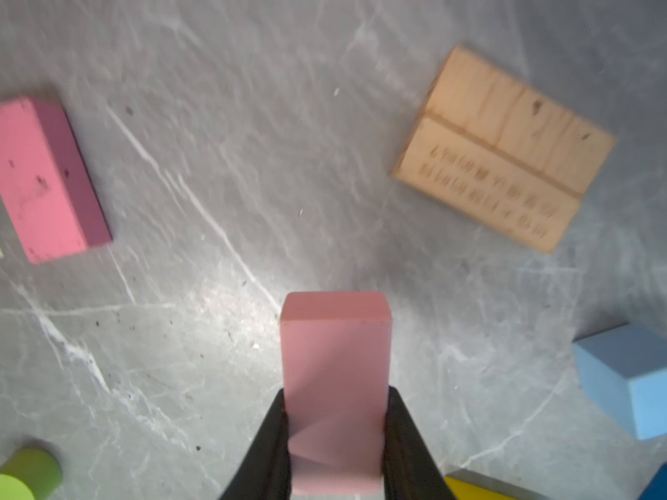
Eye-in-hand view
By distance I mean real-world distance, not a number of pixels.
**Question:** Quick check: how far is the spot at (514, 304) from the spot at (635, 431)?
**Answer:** 0.064m

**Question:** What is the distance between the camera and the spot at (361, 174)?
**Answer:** 0.129m

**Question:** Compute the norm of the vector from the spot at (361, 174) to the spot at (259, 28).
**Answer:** 0.073m

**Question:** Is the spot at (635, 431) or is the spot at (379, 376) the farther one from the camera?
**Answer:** the spot at (635, 431)

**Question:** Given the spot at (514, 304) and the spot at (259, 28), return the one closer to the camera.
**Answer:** the spot at (259, 28)

